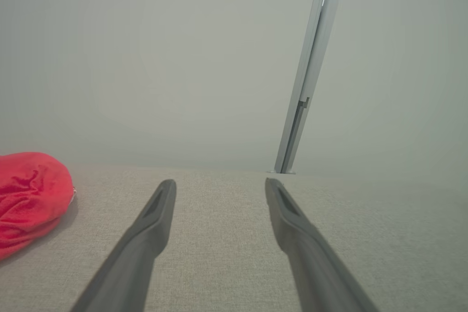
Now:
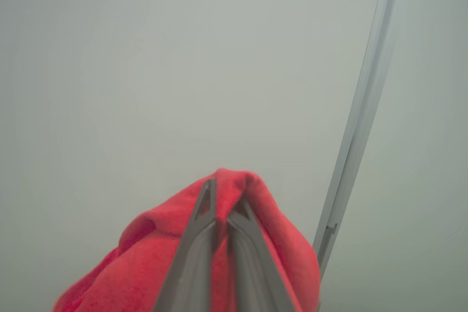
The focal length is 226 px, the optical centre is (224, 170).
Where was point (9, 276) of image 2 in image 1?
[37, 140]
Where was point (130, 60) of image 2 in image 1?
out of view
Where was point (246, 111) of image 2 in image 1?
out of view
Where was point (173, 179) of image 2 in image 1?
[161, 48]
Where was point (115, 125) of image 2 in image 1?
out of view
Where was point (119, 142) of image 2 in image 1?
[111, 11]
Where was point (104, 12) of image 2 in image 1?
out of view
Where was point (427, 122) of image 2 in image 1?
out of view
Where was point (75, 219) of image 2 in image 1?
[83, 88]
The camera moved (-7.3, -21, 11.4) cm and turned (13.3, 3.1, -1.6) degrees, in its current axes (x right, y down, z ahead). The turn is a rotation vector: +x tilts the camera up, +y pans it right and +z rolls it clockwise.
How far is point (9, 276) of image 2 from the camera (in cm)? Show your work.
Match in image 1: (37, 140)
Lens distortion: too large to triangulate
Depth by eye ~ 51.6 cm
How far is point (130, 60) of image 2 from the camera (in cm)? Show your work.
Match in image 1: out of view, so can't triangulate
Depth by eye ~ 45.9 cm
